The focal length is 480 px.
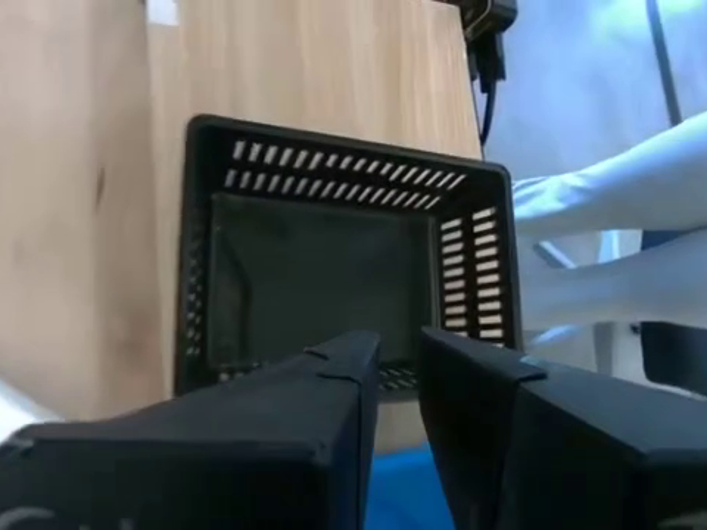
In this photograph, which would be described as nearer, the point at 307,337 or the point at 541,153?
the point at 307,337

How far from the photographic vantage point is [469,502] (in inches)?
2.91

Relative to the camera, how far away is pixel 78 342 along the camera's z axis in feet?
0.804

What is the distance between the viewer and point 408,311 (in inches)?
12.17

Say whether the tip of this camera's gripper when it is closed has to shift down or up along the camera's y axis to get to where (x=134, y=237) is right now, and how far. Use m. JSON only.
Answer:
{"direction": "up", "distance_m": 0.035}

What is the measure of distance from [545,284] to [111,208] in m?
0.849

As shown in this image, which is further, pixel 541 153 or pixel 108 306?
pixel 541 153

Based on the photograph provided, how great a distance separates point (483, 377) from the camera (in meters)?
0.070

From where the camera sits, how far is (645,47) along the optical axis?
64.37 inches

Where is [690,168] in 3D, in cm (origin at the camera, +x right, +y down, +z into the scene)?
(44.3, -12.7, 62.1)

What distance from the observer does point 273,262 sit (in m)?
0.280

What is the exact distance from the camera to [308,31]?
29.0 centimetres

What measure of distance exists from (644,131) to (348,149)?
165.9 centimetres

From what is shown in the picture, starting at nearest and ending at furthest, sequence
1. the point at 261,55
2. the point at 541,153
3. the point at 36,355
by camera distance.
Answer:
1. the point at 36,355
2. the point at 261,55
3. the point at 541,153

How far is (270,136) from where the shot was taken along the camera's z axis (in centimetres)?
22.4

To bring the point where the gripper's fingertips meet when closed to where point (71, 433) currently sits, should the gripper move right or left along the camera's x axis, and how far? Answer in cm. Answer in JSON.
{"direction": "left", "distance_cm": 3.2}

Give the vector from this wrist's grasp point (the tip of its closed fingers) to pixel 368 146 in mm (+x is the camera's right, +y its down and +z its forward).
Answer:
(-3, -80, 132)

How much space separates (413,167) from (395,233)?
0.063 m

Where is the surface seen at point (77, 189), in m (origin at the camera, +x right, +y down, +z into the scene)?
(-0.151, -0.041, 0.259)

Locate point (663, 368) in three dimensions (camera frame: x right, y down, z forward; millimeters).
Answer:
(578, 193, 877)

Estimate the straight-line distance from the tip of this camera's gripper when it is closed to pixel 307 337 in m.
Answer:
0.177

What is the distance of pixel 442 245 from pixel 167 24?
0.677 ft

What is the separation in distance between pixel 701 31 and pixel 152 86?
84.68 inches

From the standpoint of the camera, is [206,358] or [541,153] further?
[541,153]

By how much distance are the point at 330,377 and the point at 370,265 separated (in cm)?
24.0

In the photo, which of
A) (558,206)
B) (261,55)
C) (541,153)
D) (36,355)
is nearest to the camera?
(36,355)

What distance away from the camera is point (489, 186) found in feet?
0.900
